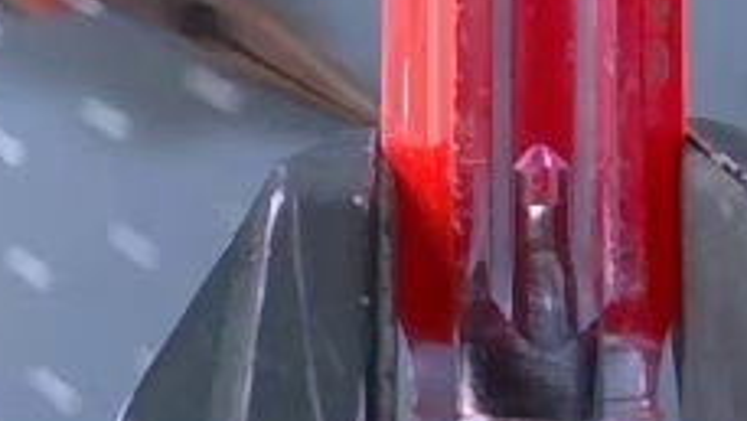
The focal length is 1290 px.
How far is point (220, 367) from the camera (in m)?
0.072
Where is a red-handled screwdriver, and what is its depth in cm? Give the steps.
Location: (533, 102)
Edges: (383, 138), (683, 138)
Size in pixels = 683 - 383 = 300 px
True size: about 2.3 cm
Distance = focal length * true size / size in pixels = 1290 * 2.3 / 300 = 9.9 cm
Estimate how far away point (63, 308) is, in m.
0.261
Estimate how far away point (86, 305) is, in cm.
25.9
